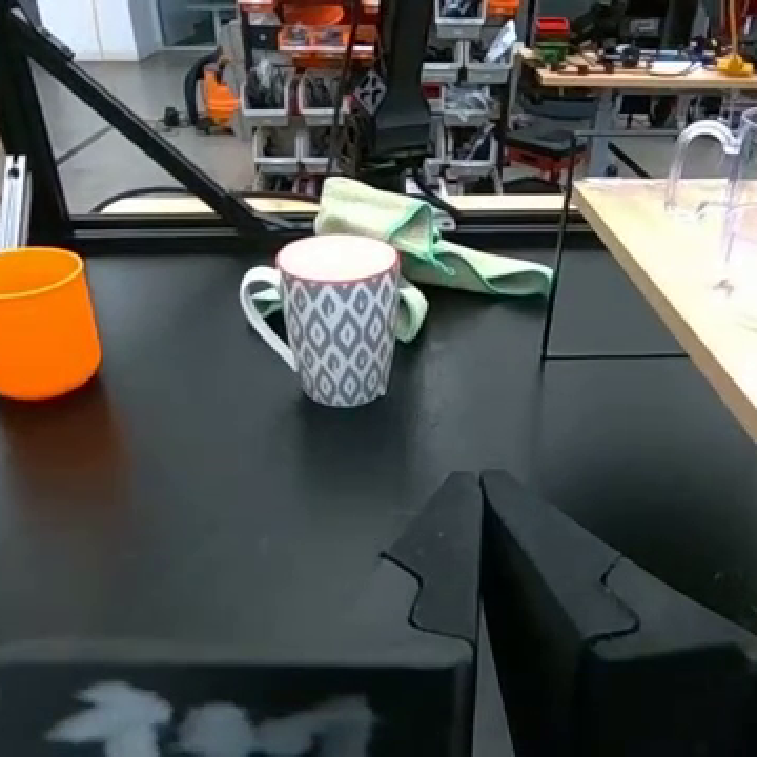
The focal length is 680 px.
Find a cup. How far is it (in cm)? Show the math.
Location: (333, 274)
Endpoints: (319, 236), (319, 402)
Size in pixels = 402 - 236 = 166 px
Actual size ≈ 11.9 cm
Depth = focal length × actual size / size in pixels = 680 × 11.9 / 166 = 48.7 cm
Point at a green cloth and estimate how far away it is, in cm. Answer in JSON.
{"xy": [366, 211], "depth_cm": 62.2}
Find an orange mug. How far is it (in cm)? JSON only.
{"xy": [38, 354], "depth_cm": 47.4}
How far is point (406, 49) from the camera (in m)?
0.641
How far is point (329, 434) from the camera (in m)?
0.474
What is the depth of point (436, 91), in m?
2.320
